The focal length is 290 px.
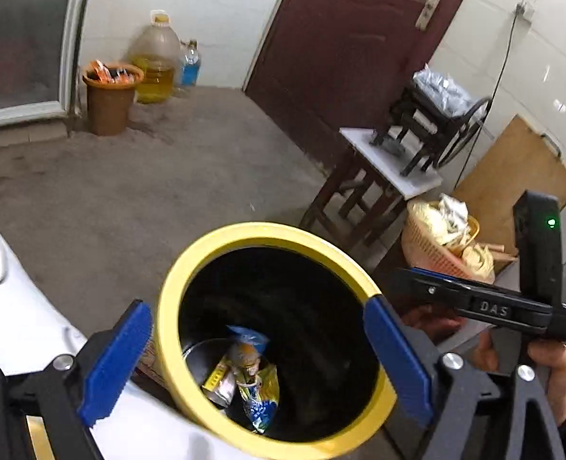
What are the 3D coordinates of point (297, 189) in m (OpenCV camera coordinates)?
(0.066, -0.187, 1.346)

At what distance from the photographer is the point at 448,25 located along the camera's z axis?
0.844 m

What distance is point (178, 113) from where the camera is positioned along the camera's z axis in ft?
4.546

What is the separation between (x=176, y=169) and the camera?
1102 mm

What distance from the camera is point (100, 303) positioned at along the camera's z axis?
0.638 m

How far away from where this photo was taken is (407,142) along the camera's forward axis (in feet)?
3.428

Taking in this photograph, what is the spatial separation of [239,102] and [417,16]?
4.002 feet

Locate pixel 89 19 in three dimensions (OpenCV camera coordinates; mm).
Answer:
(-962, -1081, 964)

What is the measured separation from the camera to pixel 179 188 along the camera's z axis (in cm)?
103.7

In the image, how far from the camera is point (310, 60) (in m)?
1.444

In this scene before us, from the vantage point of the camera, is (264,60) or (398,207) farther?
(264,60)

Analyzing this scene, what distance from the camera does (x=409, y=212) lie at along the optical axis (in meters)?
0.825

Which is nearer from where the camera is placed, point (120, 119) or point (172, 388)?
point (172, 388)

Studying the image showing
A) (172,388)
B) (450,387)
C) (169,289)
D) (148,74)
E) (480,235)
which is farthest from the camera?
(148,74)

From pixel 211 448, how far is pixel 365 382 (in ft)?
0.712

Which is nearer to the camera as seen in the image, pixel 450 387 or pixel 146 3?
pixel 450 387

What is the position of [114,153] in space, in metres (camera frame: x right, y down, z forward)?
(-0.671, -0.307, 1.007)

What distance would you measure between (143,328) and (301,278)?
0.307 metres

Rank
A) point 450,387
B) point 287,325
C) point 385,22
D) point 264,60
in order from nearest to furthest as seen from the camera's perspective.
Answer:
point 450,387 < point 287,325 < point 385,22 < point 264,60

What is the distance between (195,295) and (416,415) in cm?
30.1

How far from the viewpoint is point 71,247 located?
0.690 meters

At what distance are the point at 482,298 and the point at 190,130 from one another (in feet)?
4.614

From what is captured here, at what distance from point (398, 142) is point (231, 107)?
1.091 m
